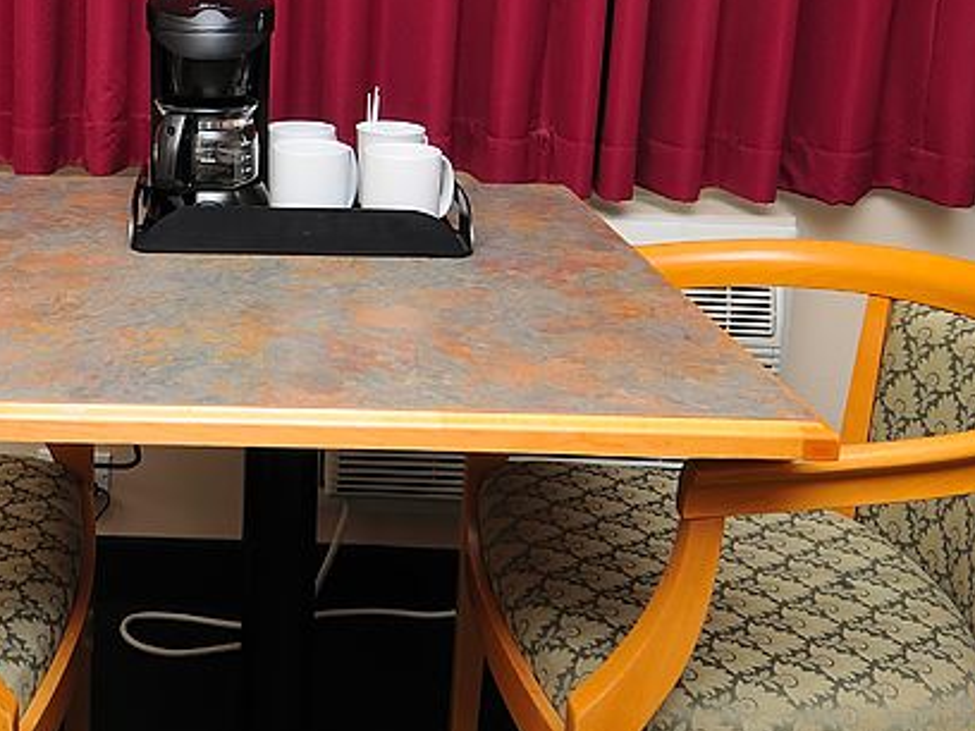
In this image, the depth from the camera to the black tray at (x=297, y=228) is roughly 205.1 centimetres.
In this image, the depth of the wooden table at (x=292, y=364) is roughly 169.9 centimetres.
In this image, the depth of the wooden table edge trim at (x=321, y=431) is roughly 158.9 centimetres.
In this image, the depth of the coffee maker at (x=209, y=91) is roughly 210.3 centimetres.
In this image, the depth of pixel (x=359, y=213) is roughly 205.3 centimetres.
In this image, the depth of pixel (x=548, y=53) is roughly 265.1 centimetres.
